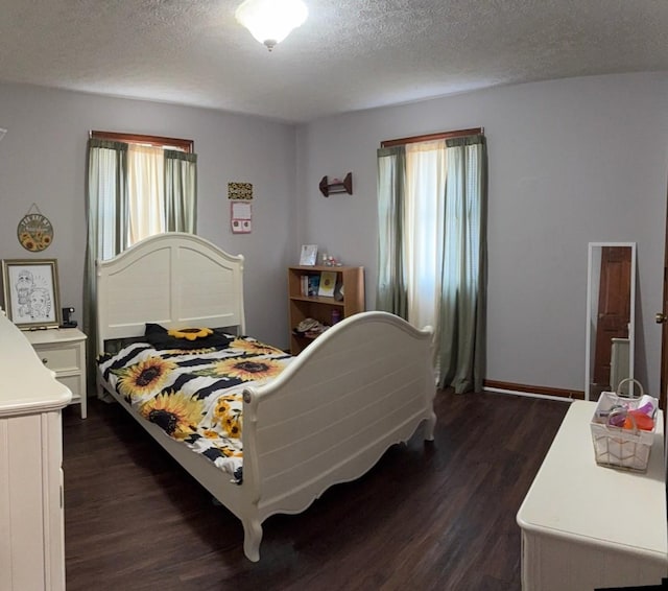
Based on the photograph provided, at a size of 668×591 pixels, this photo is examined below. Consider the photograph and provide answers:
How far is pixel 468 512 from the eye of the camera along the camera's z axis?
266 centimetres

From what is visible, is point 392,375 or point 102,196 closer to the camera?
point 392,375

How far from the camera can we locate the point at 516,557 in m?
2.27

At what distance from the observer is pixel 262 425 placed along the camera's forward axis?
7.43 ft

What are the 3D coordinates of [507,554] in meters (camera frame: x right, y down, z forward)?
(0.72, 1.07, 2.29)

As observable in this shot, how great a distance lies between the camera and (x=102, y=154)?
445cm

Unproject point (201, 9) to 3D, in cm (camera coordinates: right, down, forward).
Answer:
(-66, -144, 279)

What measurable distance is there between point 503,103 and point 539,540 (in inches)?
151

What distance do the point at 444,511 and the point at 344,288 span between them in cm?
275

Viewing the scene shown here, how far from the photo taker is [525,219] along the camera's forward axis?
173 inches

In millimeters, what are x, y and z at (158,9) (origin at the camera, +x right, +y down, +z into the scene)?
(-885, -1437, 2791)

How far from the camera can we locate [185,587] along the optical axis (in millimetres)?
2088

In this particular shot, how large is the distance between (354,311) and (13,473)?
4.13 meters

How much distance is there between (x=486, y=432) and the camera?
146 inches

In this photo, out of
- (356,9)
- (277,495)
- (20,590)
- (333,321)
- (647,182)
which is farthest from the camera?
(333,321)

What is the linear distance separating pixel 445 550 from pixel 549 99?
3381 millimetres

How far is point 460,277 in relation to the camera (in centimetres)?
463

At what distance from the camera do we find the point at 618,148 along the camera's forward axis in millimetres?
3994

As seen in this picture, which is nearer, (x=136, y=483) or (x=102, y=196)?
(x=136, y=483)

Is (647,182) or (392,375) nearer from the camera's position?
(392,375)

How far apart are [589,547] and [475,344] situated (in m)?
3.37

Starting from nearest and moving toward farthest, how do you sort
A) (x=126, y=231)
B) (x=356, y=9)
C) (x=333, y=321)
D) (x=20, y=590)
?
(x=20, y=590)
(x=356, y=9)
(x=126, y=231)
(x=333, y=321)

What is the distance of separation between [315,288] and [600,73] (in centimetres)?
305
